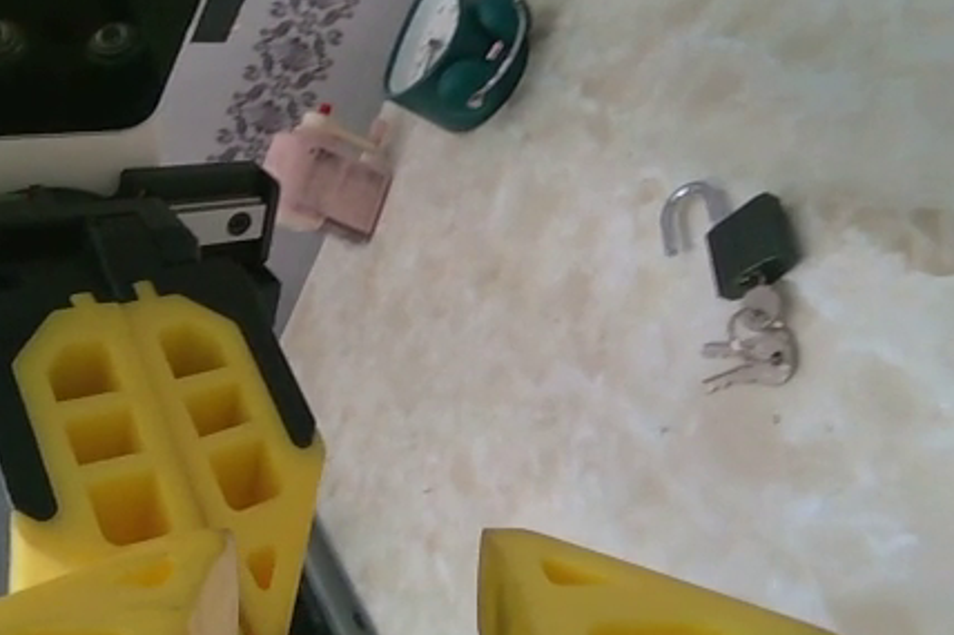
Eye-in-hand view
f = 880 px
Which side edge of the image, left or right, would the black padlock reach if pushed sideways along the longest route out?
Left
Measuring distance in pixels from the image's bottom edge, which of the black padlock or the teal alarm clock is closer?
The black padlock
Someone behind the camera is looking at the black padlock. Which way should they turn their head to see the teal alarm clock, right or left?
Left
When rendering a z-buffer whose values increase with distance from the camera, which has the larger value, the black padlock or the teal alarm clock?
The teal alarm clock
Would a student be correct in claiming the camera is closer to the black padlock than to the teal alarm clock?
Yes
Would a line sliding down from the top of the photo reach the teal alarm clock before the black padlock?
Yes
